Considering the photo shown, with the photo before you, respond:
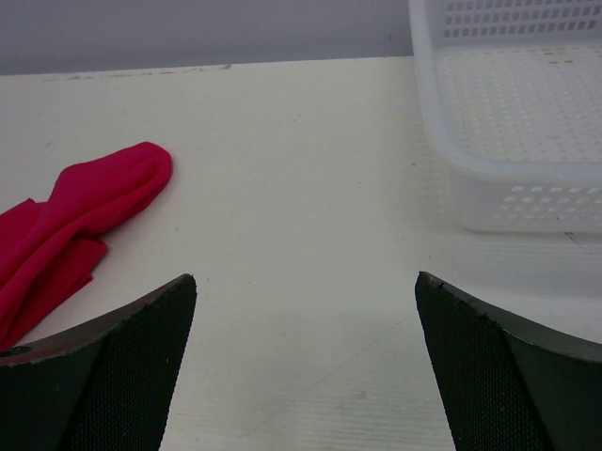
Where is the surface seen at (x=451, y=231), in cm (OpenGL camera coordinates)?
(11.4, 0.0, -29.5)

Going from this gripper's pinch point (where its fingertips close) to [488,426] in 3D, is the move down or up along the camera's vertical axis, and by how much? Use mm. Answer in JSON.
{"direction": "down", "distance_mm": 31}

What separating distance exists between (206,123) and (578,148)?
374 millimetres

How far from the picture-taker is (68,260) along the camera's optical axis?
29.5cm

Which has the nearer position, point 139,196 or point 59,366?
point 59,366

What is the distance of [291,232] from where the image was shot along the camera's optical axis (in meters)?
0.315

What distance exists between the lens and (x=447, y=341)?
118 mm

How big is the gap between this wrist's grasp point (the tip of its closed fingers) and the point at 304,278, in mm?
138

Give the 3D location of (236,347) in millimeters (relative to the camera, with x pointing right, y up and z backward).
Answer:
(-51, -81, -259)

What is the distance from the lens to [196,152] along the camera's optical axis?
392 millimetres

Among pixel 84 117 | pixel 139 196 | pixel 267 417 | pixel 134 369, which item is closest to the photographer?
pixel 134 369

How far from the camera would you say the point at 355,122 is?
39.0 cm

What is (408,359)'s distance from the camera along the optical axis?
0.240 m

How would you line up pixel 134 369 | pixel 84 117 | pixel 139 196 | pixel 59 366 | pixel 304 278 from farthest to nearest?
pixel 84 117 → pixel 139 196 → pixel 304 278 → pixel 134 369 → pixel 59 366

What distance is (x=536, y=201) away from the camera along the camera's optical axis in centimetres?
23.0

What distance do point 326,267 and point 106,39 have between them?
48.0 cm

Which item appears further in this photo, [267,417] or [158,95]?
[158,95]

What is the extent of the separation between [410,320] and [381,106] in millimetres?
245

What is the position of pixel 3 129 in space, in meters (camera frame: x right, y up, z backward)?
(-0.391, 0.131, -0.469)

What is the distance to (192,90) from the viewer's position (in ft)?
1.532

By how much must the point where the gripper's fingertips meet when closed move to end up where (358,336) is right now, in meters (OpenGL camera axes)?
(0.036, -0.054, -0.104)

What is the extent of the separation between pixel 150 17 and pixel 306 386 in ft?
1.648

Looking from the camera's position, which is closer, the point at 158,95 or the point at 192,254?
the point at 192,254

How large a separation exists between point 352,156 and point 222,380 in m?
0.230

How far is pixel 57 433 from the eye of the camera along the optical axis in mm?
69

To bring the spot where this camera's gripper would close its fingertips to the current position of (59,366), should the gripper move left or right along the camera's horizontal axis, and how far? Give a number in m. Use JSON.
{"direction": "left", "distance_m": 0.045}

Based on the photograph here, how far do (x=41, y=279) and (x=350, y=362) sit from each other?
24.2cm
